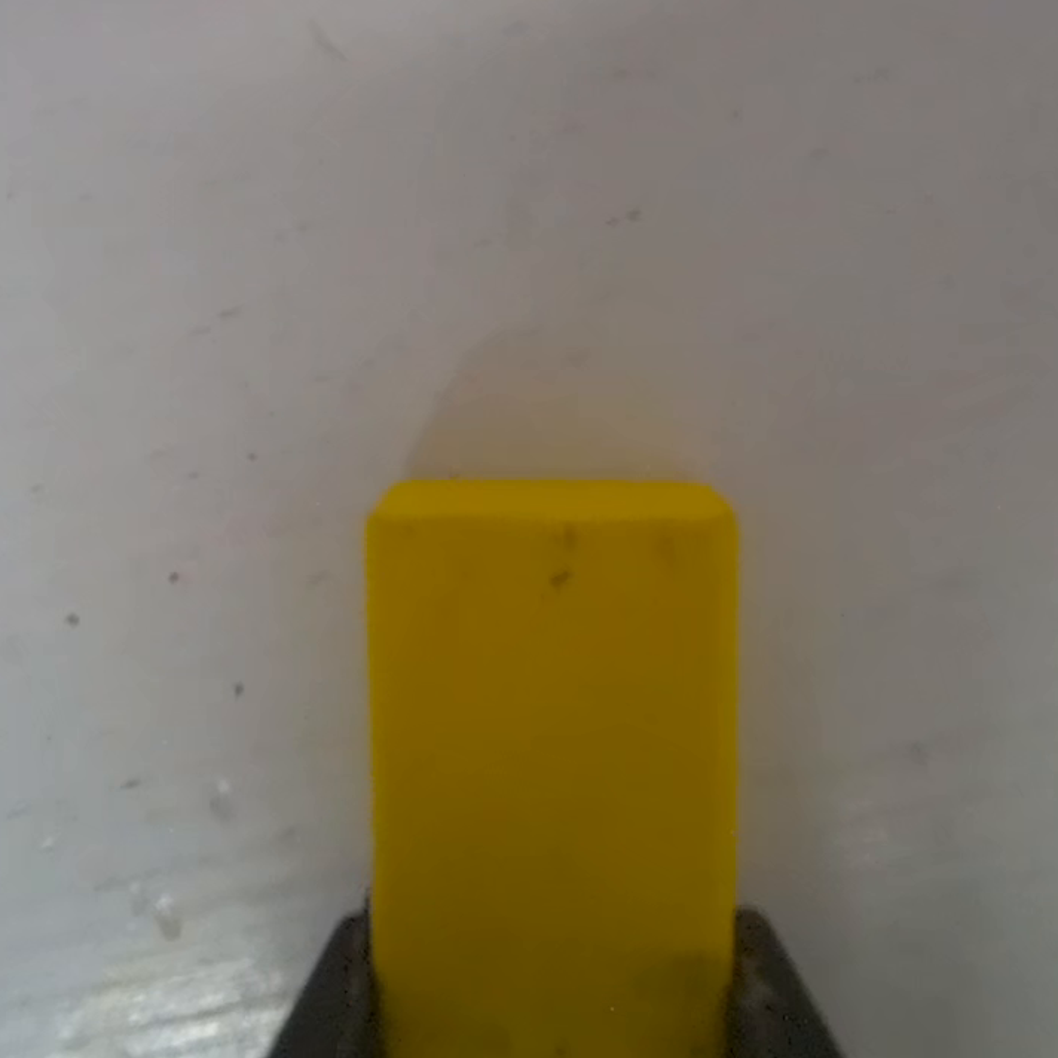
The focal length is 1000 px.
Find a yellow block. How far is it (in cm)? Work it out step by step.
Position in the image: (555, 595)
Edge pixels: (372, 889), (734, 889)
Apparent size = 734 - 372 = 362 px
Physical size ≈ 2.9 cm
Distance = focal length × physical size / apparent size = 1000 × 2.9 / 362 = 8.0 cm
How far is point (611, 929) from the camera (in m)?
0.079
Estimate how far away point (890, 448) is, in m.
0.090
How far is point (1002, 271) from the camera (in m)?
0.088
